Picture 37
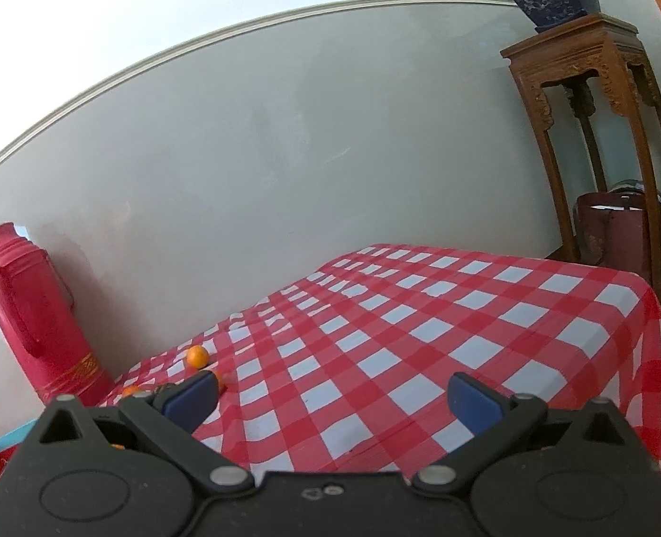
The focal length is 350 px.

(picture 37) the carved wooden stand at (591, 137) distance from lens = 79.4 centimetres.
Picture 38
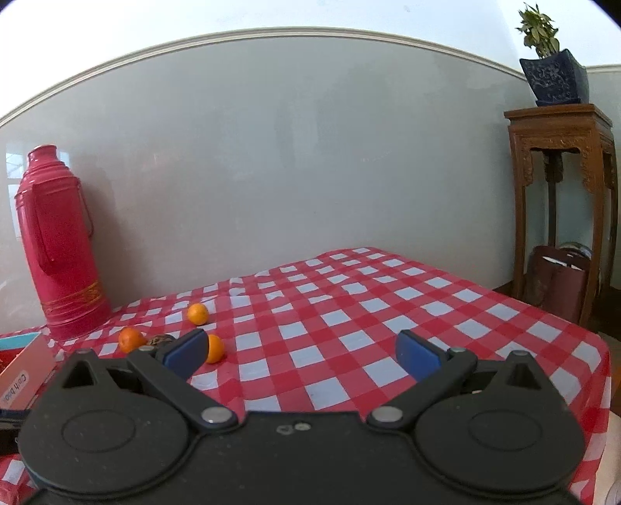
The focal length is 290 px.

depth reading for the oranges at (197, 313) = 38.6 centimetres.
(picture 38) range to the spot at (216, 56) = 48.8 centimetres.
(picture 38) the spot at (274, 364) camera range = 28.2 centimetres.
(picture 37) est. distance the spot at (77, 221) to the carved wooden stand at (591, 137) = 132.5 centimetres.
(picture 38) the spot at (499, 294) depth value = 31.2 centimetres.
